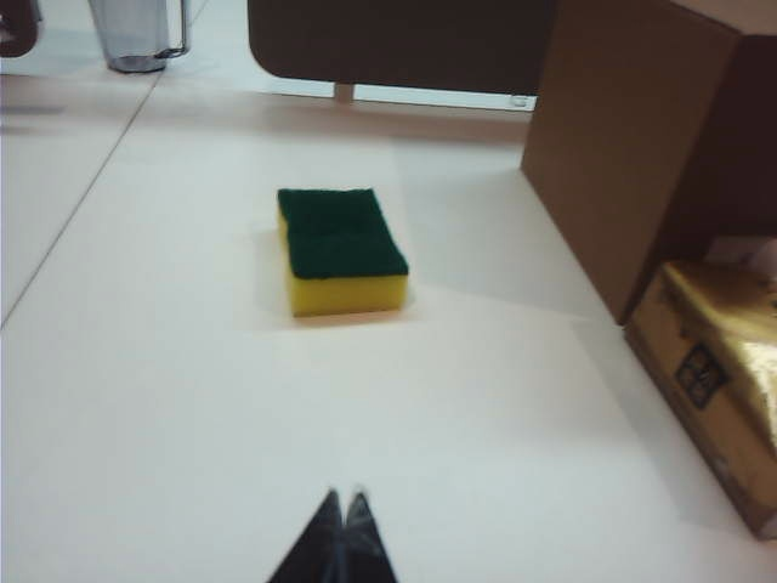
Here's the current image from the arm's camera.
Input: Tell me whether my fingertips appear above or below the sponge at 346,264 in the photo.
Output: Below.
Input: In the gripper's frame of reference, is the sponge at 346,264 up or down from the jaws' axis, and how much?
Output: Down by 6.2 cm.
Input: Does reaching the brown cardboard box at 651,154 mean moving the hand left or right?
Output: Right.
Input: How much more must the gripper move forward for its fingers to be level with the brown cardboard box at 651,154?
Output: 25.4 cm.
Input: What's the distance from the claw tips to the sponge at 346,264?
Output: 23.6 cm.
